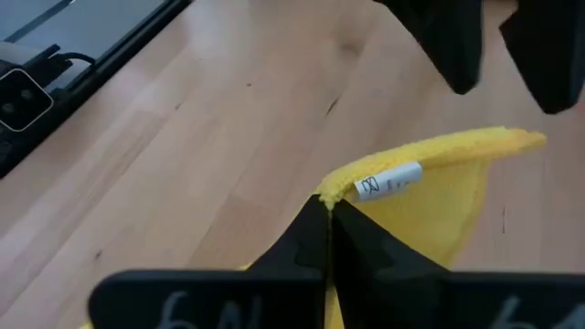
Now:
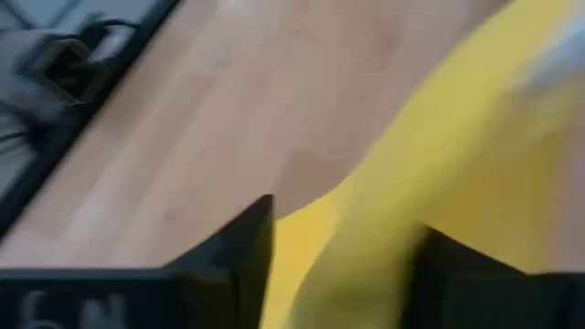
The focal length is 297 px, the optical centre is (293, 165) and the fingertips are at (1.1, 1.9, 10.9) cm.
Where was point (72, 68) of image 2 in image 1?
[23, 97]
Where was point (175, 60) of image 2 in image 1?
[131, 99]
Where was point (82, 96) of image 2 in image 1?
[29, 125]
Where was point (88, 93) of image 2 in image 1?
[32, 123]
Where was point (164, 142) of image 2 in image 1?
[103, 179]
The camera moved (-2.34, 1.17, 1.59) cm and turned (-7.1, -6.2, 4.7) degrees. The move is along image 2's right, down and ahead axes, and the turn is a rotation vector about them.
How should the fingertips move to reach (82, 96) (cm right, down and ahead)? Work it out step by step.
Match in image 1: (29, 125)
Lens distortion: small, but the shift is too small to rely on once the turn is undone
Depth by eye ≈ 26.6 cm
Right of the camera ≈ -19.1 cm
Down from the camera ≈ -6.3 cm
From the fingertips = (right, down, depth) − fingertips = (-19.1, -6.3, 26.6) − (1.1, 1.9, 10.9) = (-20.2, -8.2, 15.7) cm
Would closing now pinch that exact spot? no
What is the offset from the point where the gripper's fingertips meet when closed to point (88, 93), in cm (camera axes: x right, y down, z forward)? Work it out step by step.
Match in image 1: (32, 123)
Lens distortion: small, but the shift is too small to rely on once the turn is undone
Depth by eye ≈ 27.0 cm
Right of the camera ≈ -18.9 cm
Down from the camera ≈ -6.6 cm
From the fingertips = (right, down, depth) − fingertips = (-18.9, -6.6, 27.0) − (1.1, 1.9, 10.9) = (-20.0, -8.5, 16.1) cm
Would closing now pinch that exact spot? no
